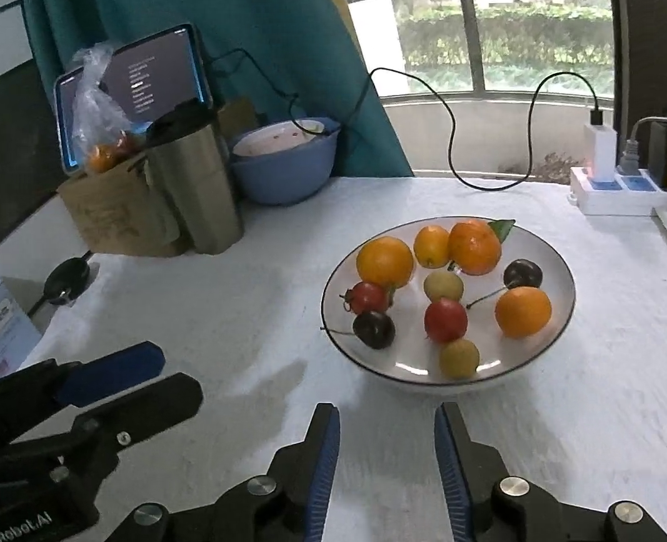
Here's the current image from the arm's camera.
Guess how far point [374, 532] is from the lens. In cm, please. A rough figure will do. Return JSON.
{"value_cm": 16}

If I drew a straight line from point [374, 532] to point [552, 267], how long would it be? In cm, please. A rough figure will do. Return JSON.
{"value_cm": 21}

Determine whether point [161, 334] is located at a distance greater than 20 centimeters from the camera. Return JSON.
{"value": true}

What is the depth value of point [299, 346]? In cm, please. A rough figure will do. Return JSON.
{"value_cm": 29}

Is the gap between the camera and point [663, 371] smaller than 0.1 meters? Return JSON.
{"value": false}

